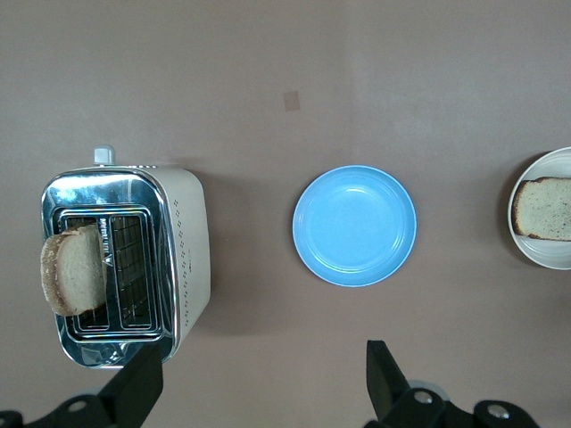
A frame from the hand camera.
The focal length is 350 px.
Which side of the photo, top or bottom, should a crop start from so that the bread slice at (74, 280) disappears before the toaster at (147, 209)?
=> bottom
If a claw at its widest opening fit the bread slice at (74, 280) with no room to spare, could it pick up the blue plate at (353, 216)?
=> no
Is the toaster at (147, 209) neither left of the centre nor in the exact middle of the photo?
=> no
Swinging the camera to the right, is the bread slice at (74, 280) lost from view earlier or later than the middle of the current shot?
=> earlier
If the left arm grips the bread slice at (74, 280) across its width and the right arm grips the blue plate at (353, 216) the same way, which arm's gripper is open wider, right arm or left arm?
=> right arm
